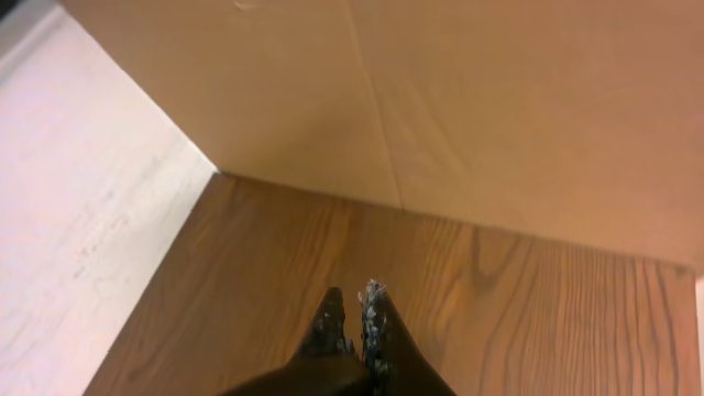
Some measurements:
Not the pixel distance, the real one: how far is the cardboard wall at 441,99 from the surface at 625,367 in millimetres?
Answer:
382 millimetres.
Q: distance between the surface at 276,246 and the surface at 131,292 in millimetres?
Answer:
270 millimetres.
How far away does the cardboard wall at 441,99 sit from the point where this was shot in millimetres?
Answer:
365 millimetres.
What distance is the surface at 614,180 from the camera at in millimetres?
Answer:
375 millimetres.
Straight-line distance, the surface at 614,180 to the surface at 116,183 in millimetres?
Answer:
687 millimetres.
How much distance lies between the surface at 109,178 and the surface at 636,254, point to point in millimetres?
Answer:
775 millimetres.
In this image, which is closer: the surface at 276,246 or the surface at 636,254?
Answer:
The surface at 636,254.
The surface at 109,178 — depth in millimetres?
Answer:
561 millimetres.
